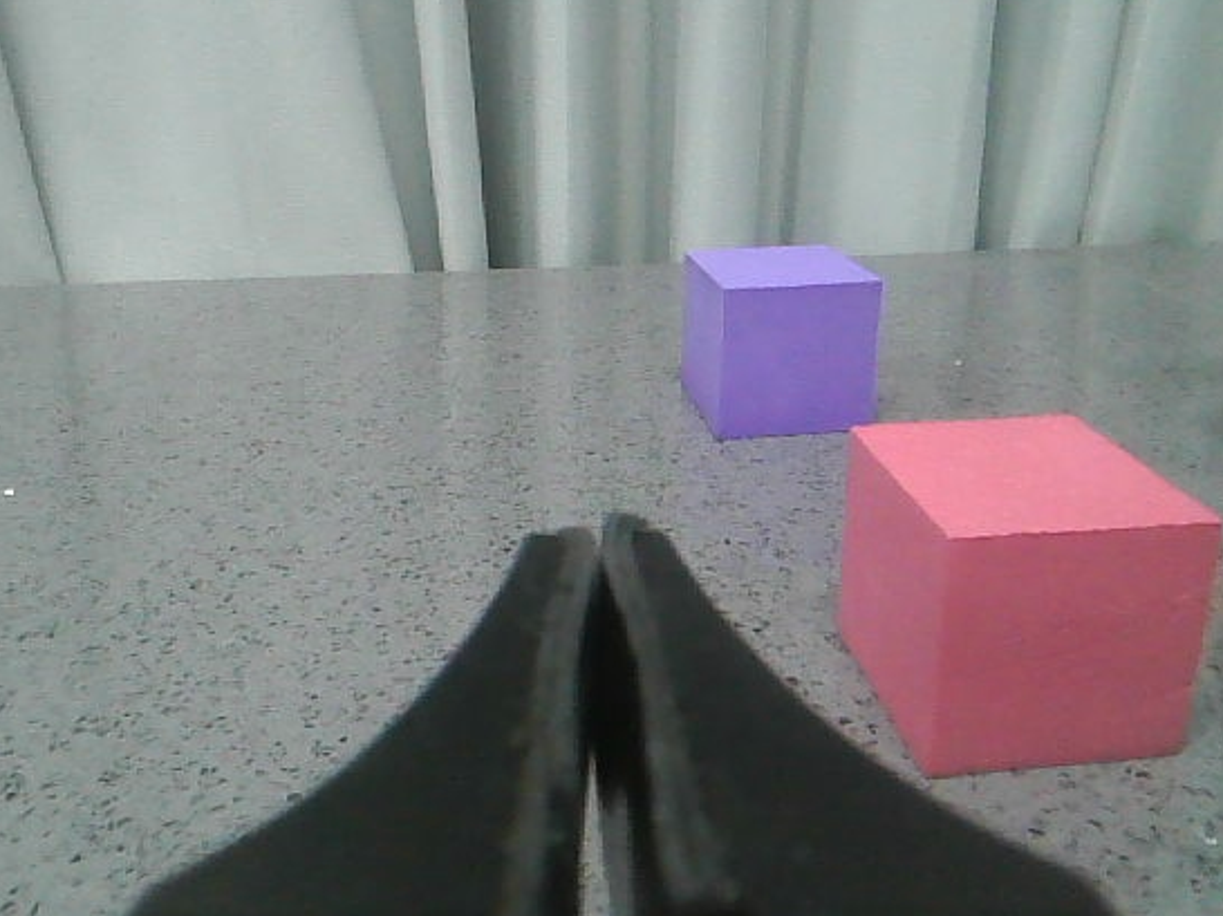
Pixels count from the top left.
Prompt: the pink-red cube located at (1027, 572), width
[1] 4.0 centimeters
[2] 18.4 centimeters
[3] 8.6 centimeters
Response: 3

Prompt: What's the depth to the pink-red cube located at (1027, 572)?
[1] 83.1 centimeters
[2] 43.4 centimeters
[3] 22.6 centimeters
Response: 3

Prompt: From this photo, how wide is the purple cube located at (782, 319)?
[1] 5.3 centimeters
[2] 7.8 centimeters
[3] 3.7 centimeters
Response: 2

